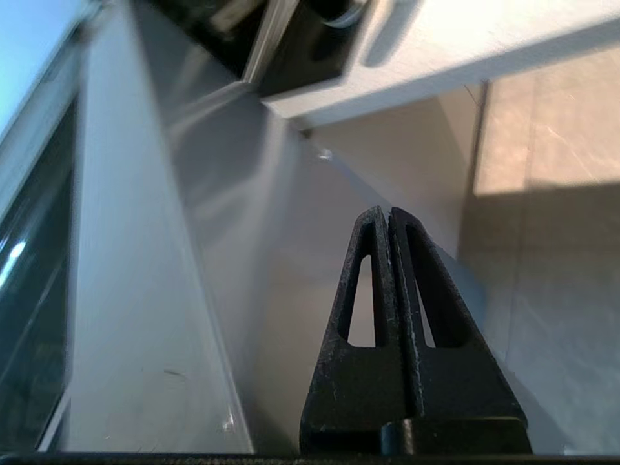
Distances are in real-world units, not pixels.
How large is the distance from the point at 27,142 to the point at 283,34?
2.004 ft

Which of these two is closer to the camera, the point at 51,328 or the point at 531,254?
the point at 51,328

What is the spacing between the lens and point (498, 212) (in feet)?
4.38

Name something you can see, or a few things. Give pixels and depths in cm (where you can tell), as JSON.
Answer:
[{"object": "grey fridge panel", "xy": [131, 291]}, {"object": "tiled floor", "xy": [615, 291], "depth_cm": 102.3}]

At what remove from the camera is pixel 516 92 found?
146.5 cm

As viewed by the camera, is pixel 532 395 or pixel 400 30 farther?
pixel 532 395

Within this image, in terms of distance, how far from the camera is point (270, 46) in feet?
3.01

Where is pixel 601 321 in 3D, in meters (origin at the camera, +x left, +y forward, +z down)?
(-0.755, 1.020, 0.231)

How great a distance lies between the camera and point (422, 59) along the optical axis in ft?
1.94

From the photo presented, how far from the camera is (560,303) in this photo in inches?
43.36

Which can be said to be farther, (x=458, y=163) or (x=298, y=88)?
(x=458, y=163)

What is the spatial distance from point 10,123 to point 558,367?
1.21 meters

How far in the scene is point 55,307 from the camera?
52.8 cm

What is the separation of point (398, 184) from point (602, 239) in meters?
0.61

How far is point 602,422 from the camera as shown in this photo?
3.082 feet

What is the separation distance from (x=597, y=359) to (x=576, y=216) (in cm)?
40.8

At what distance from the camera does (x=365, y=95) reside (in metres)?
0.65

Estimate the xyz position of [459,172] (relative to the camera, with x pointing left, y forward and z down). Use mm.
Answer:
(-475, 1302, -193)
